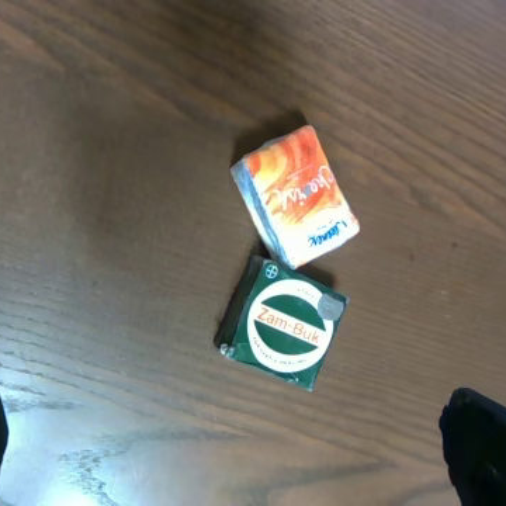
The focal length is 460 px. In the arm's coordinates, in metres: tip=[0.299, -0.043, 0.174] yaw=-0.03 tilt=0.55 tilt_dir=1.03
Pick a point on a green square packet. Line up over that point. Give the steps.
Green square packet: pixel (283, 314)
Where the gripper would land: (128, 316)
Error right in the image ≈ 0.087 m
Error up in the image ≈ 0.002 m
Image right, in the arm's axes = (cos(yaw), sin(yaw)) = (cos(-0.03), sin(-0.03)) = (1.000, -0.030)
Image up, in the arm's axes = (-sin(yaw), cos(yaw)) = (0.030, 1.000)
Move = error right * image right + error up * image up = 0.087 * (1.000, -0.030) + 0.002 * (0.030, 1.000) = (0.087, -0.001) m
New position = tip + move = (0.299, -0.043) + (0.087, -0.001) = (0.386, -0.044) m
Distance to move = sqrt(0.087^2 + (-0.001)^2) = 0.087 m
Lined up to begin with (within 0.02 m)? 0.087 >= 0.02, so no
